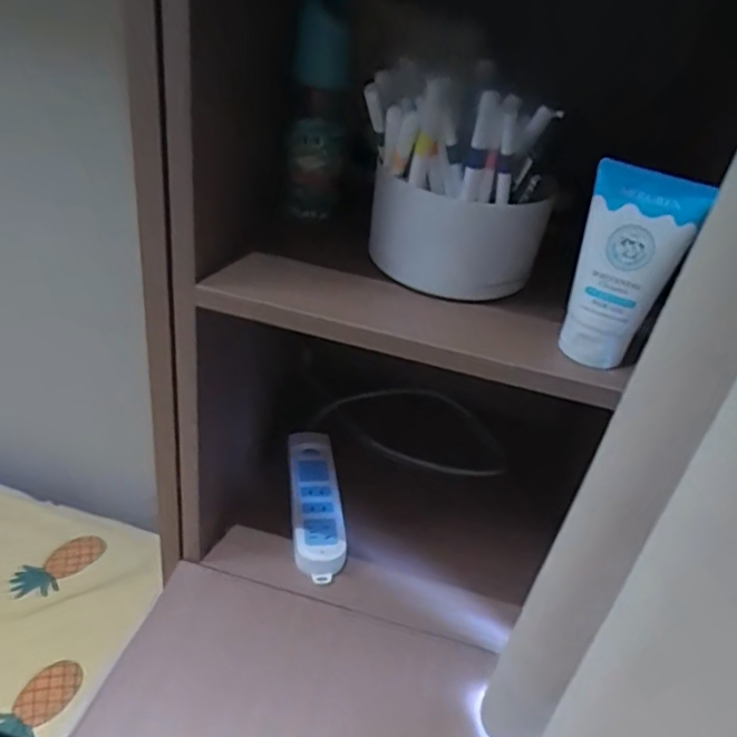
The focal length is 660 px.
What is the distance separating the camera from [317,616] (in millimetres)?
639

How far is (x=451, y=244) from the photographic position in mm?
505

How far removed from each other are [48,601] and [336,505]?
1.938 ft

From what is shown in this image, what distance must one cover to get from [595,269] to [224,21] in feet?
1.029

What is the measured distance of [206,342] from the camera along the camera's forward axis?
2.031 ft

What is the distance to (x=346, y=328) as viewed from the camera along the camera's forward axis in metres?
0.483

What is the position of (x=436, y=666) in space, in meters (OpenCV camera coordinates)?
(0.064, 0.280, 0.617)

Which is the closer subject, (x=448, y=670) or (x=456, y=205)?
(x=456, y=205)

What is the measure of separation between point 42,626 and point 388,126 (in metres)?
0.922

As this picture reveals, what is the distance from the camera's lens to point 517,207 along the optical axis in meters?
0.486

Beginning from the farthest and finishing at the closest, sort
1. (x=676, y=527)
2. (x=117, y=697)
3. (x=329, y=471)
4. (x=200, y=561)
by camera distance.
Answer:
(x=329, y=471) → (x=200, y=561) → (x=117, y=697) → (x=676, y=527)

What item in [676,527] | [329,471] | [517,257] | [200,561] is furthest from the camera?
[329,471]

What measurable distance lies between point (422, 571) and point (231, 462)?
0.795 feet

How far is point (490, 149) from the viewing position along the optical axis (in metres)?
0.459

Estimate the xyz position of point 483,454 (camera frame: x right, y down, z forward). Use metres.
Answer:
(0.170, 0.127, 0.973)

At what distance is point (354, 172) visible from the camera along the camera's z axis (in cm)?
60.4

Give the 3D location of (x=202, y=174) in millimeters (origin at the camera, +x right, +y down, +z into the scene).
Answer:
(-178, -208, 702)

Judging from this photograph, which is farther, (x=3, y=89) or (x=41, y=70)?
(x=3, y=89)

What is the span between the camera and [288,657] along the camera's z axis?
1.968ft

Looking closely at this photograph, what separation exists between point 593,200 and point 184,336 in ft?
1.085

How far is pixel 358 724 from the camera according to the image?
0.564 m

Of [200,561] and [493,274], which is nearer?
[493,274]

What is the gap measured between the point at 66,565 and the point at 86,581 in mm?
48
